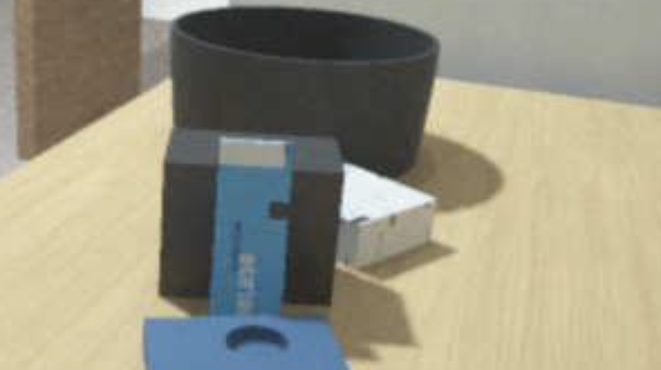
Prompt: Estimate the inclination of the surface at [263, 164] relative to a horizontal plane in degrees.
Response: Roughly 73 deg.

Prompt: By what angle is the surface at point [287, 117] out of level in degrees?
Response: Roughly 87 deg.

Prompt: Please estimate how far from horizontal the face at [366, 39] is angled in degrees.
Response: Roughly 88 deg.

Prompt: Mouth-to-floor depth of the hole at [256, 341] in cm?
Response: Roughly 0.8 centimetres.

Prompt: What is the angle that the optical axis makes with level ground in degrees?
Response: Roughly 20 deg.

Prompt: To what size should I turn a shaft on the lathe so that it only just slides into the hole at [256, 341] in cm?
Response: Roughly 3.4 centimetres.

